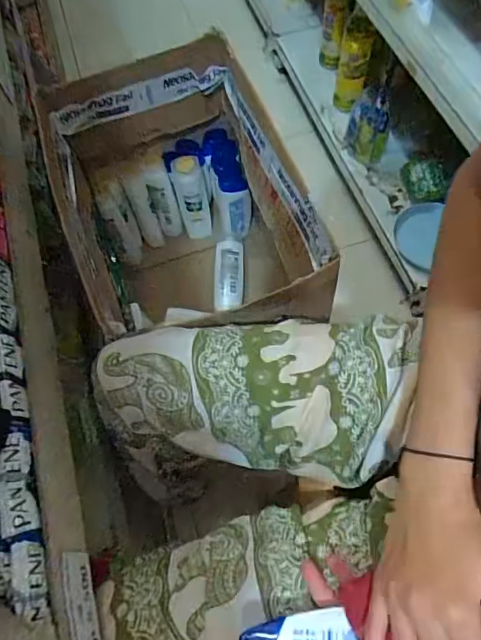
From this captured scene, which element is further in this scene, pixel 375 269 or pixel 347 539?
pixel 375 269

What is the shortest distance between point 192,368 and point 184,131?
0.576 metres

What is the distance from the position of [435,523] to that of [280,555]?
16.0 centimetres

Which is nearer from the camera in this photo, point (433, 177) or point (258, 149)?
point (258, 149)

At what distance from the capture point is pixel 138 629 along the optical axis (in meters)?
0.436

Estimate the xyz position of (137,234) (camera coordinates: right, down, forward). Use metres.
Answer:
(-0.198, -0.164, 0.942)

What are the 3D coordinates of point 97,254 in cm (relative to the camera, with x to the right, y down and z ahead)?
(-21.4, -9.9, 73.4)

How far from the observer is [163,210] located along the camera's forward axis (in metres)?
0.938

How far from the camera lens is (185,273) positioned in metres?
1.003

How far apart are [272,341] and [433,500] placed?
203 mm

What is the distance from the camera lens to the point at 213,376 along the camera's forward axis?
0.461m

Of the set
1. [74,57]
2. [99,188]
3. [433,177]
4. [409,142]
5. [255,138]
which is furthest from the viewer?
[74,57]

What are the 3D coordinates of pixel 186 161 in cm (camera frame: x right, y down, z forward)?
(-9.1, -27.0, 82.8)

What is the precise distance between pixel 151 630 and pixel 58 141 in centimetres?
63.8

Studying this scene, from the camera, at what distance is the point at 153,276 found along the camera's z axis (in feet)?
3.235

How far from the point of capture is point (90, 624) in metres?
0.422

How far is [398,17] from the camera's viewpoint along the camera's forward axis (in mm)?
894

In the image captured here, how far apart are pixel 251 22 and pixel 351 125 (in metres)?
0.603

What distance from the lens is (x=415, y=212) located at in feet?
3.672

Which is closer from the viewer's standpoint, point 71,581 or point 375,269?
point 71,581

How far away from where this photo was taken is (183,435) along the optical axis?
504mm

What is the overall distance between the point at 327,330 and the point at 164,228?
56.7 centimetres

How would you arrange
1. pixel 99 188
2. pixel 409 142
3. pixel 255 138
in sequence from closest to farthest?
pixel 255 138 < pixel 99 188 < pixel 409 142
